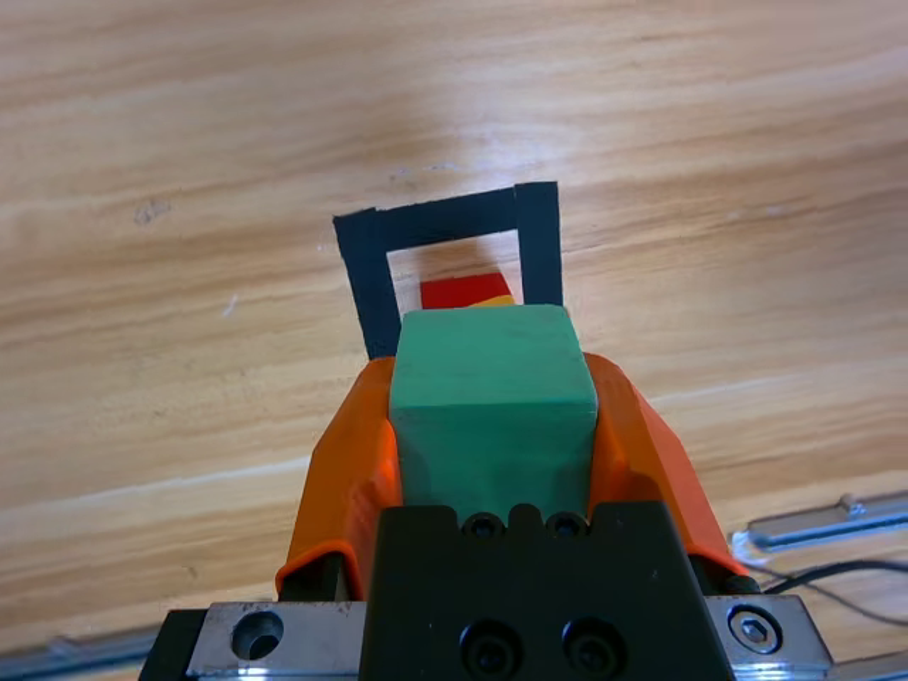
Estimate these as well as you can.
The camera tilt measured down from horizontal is 62°.
